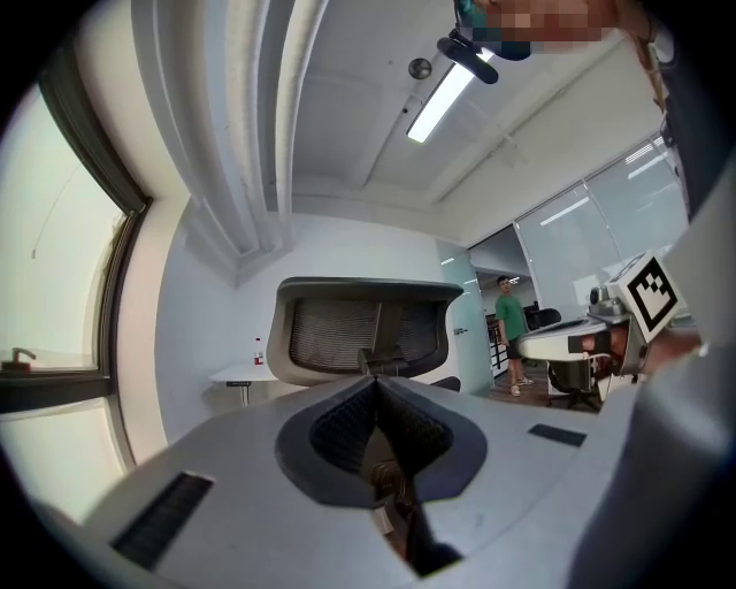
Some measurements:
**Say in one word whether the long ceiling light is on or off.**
On

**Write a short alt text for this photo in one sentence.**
A fisheye view of a white-walled office with a mesh-backed chair, glass partitions and a person standing in the background.

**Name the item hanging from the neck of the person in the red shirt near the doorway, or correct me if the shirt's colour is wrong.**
The shirt is green, not red.

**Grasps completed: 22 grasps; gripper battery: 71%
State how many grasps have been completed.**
22 grasps

**How far off is the spot at pixel (269, 261) from whoever took this picture, in m? A rough figure will do. Answer in JSON.**
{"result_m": 1.6}

**closer one? the spot at pixel (339, 343) / the desk at (239, 373)
Answer in JSON.**
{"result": "spot at pixel (339, 343)"}

